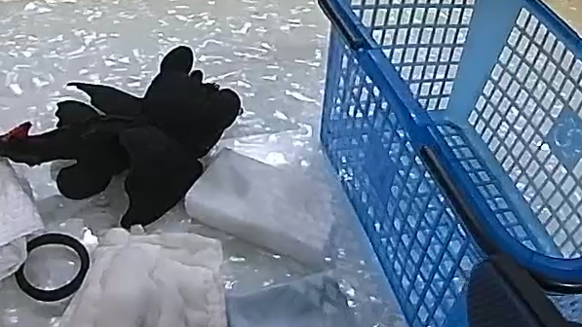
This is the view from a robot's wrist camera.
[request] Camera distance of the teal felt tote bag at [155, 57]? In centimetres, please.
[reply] Not found.
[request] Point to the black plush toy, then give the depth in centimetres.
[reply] [143, 132], 39.2 centimeters
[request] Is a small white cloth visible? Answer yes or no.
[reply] Yes.
